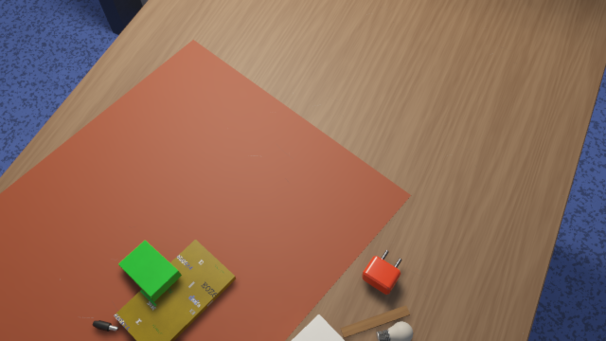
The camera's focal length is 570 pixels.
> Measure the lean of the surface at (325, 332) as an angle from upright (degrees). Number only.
90
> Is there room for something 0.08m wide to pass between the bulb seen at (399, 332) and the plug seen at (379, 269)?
no
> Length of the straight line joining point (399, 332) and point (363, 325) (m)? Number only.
0.05
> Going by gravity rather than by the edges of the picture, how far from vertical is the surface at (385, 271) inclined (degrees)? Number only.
90
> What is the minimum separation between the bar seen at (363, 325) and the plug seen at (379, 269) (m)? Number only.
0.02
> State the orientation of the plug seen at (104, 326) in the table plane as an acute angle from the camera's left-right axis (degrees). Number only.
14
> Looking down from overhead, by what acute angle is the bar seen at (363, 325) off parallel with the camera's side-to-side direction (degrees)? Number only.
19
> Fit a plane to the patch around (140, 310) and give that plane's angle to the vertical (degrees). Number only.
90
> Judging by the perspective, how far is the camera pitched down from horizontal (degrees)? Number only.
61
